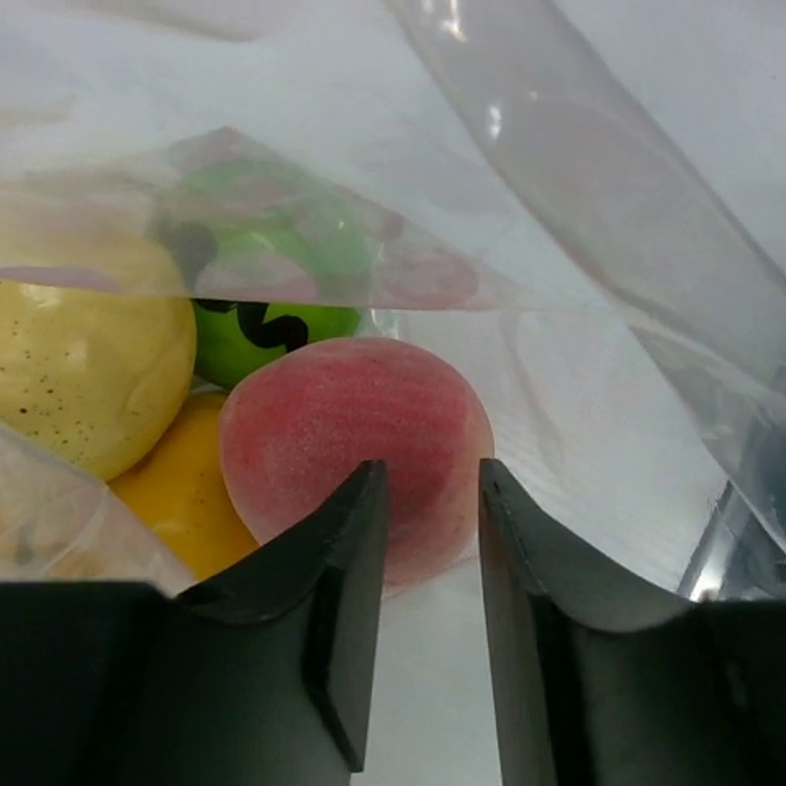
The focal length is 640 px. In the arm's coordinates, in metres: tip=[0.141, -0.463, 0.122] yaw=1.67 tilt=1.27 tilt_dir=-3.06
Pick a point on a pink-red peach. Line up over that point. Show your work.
Pink-red peach: at (343, 402)
Spot straight below the gripper: (428, 491)
Gap right in the picture: about -0.022 m
Gap up in the picture: about 0.022 m
Picture right, in the arm's axes = (cos(yaw), sin(yaw)) = (cos(1.67), sin(1.67)) = (-0.099, 0.995)
Picture up, in the arm's axes = (-sin(yaw), cos(yaw)) = (-0.995, -0.099)
Move = gap right * picture right + gap up * picture up = -0.022 * (-0.099, 0.995) + 0.022 * (-0.995, -0.099) = (-0.020, -0.024) m
Goal = tip + move = (0.141, -0.463) + (-0.020, -0.024) = (0.121, -0.487) m
Length of the move = sqrt((-0.020)^2 + (-0.024)^2) = 0.031 m
Already lined up (within 0.02 m)? 0.031 >= 0.02, so no
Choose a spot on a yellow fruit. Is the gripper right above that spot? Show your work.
Yellow fruit: at (176, 492)
Spot straight below the gripper: (428, 491)
Gap right in the picture: about -0.079 m
Gap up in the picture: about 0.009 m
Picture right, in the arm's axes = (cos(yaw), sin(yaw)) = (cos(1.67), sin(1.67)) = (-0.099, 0.995)
Picture up, in the arm's axes = (-sin(yaw), cos(yaw)) = (-0.995, -0.099)
Move = gap right * picture right + gap up * picture up = -0.079 * (-0.099, 0.995) + 0.009 * (-0.995, -0.099) = (-0.001, -0.079) m
Goal = tip + move = (0.141, -0.463) + (-0.001, -0.079) = (0.140, -0.542) m
Length of the move = sqrt((-0.001)^2 + (-0.079)^2) = 0.079 m
Lined up (within 0.02 m)? 0.079 >= 0.02, so no
